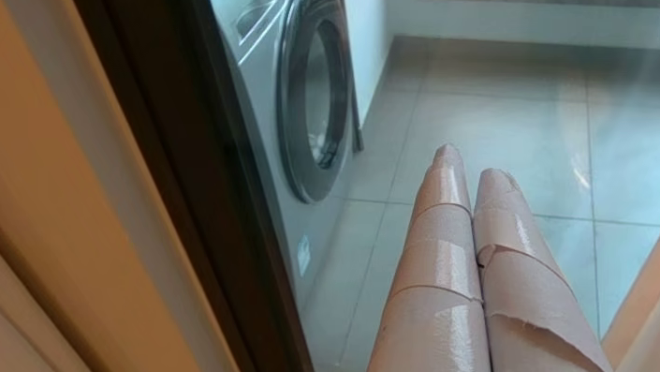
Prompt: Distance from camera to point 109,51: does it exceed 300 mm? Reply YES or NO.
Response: YES

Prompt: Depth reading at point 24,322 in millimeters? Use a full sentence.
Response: The estimated depth of point 24,322 from the camera is 803 mm.

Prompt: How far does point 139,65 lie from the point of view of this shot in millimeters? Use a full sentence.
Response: The distance between the lens and point 139,65 is 646 mm.

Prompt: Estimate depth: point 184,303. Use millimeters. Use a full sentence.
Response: The picture puts point 184,303 at a depth of 879 mm.

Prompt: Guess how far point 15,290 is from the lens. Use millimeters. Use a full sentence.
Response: The z-distance from the camera to point 15,290 is 779 mm.

